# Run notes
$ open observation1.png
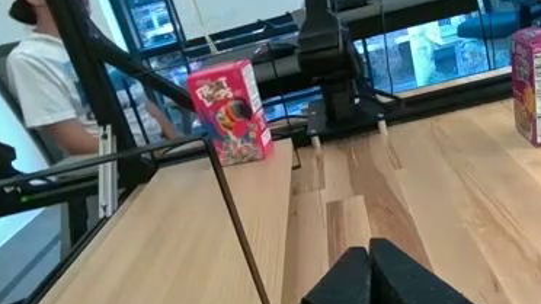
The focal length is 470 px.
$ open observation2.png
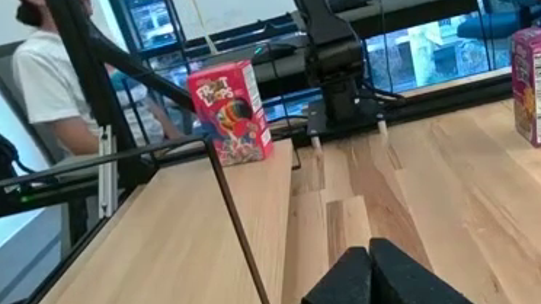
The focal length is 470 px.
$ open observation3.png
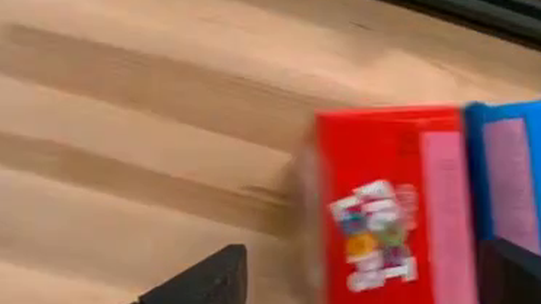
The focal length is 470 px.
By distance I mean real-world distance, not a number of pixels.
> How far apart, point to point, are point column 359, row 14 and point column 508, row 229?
17.2 centimeters.
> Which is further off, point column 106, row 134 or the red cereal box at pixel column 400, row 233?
Point column 106, row 134.
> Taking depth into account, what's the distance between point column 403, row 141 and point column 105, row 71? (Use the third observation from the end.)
46.2 centimeters.
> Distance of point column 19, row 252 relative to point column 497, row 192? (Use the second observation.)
334.3 centimeters.
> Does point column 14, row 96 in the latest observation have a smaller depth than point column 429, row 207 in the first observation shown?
Yep.
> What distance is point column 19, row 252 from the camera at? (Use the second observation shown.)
318.6 centimeters.
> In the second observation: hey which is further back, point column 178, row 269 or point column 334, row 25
Point column 334, row 25.
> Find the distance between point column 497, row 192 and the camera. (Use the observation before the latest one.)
46.0 centimeters.
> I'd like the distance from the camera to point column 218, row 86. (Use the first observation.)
58.8 centimeters.
